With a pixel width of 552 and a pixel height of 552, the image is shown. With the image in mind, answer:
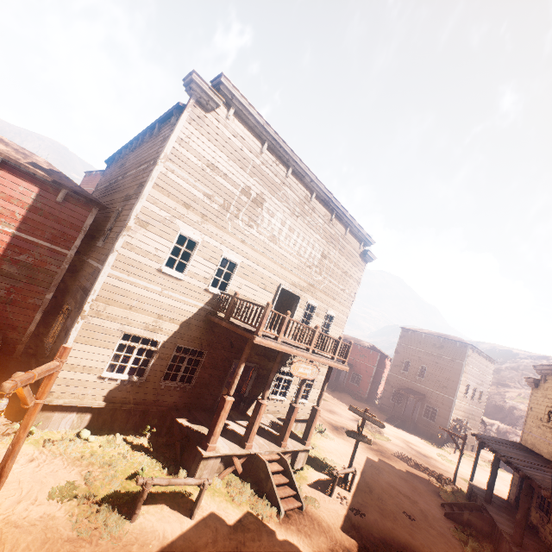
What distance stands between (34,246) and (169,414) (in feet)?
25.1

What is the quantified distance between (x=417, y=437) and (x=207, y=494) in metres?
28.0

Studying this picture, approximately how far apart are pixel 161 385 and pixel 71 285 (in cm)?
539

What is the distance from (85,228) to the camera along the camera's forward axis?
10.4 m

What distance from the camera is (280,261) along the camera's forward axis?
1341 centimetres

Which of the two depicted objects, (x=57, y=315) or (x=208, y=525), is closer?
(x=208, y=525)

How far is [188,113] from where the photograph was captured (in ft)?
31.2

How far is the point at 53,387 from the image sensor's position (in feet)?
26.5

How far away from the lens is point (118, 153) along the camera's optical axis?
1577cm

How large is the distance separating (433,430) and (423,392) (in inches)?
151

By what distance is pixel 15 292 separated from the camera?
9375 millimetres

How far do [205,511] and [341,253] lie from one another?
13.4m

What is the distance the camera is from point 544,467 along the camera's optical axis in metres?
11.6

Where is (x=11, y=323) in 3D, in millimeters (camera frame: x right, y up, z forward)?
(-9024, -1634, 9422)

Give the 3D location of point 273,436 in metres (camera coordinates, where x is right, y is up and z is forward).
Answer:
(-0.09, -6.84, 11.73)

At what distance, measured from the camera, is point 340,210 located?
15617 mm

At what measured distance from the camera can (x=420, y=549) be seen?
9711 millimetres

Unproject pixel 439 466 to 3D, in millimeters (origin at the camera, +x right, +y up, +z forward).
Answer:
(12686, -14761, 21422)

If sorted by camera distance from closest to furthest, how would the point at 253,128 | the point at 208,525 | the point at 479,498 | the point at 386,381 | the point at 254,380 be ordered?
the point at 208,525
the point at 253,128
the point at 254,380
the point at 479,498
the point at 386,381

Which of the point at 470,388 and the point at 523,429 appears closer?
the point at 523,429

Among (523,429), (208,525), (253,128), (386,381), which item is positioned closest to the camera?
(208,525)

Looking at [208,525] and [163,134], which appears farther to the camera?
[163,134]

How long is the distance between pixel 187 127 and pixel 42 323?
10.3 m
